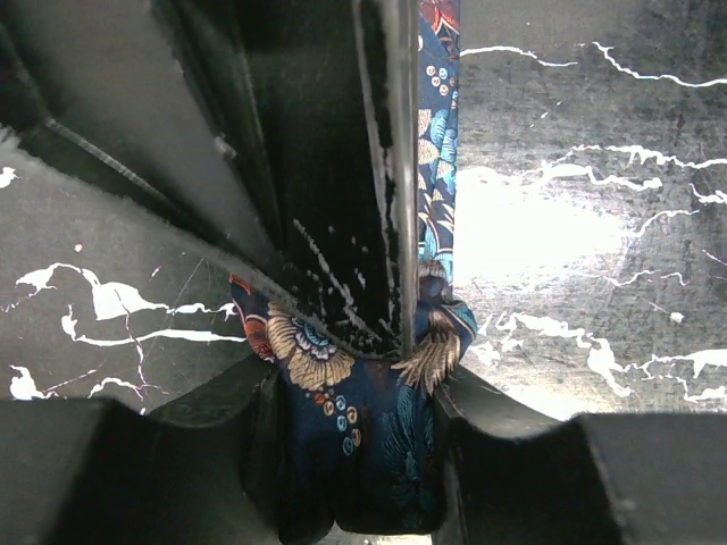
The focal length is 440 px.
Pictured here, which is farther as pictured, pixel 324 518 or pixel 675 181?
pixel 675 181

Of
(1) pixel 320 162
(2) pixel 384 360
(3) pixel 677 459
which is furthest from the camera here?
(2) pixel 384 360

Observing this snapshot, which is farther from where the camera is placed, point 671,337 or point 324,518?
point 671,337

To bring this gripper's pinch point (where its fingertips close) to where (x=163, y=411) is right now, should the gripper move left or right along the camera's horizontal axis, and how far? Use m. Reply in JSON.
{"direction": "left", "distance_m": 0.032}

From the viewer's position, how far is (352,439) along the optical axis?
9.8 cm

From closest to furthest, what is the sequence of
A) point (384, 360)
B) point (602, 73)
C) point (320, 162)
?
point (320, 162), point (384, 360), point (602, 73)

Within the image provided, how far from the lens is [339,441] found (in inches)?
3.88

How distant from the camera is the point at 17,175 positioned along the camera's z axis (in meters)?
0.156

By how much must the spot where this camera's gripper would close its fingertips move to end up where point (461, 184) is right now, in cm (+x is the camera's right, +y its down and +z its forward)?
(3.5, -5.1, 0.4)

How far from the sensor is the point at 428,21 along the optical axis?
124mm

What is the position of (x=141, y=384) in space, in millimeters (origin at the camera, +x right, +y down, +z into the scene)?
(-82, 39, 160)

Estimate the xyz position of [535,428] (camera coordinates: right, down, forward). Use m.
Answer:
(0.025, 0.022, 0.065)

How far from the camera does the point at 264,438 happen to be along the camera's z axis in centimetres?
8.0

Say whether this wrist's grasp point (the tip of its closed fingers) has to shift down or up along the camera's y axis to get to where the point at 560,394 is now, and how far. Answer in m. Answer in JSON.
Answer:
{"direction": "down", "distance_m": 0.023}

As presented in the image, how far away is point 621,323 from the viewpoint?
0.509 feet

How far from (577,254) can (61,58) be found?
0.494ft

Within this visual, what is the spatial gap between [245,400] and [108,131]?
50 millimetres

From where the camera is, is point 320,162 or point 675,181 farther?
point 675,181

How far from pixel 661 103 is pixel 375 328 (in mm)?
136

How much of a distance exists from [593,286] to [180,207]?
13.8 cm

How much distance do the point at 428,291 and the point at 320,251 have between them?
43mm

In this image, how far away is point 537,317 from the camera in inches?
6.13

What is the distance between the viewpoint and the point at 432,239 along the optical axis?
0.377 feet

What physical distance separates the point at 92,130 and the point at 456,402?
2.98 inches

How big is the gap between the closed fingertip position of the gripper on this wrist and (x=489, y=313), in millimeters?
46

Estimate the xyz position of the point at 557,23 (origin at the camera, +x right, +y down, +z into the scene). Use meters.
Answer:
(0.065, -0.086, 0.149)

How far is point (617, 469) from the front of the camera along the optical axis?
3.6cm
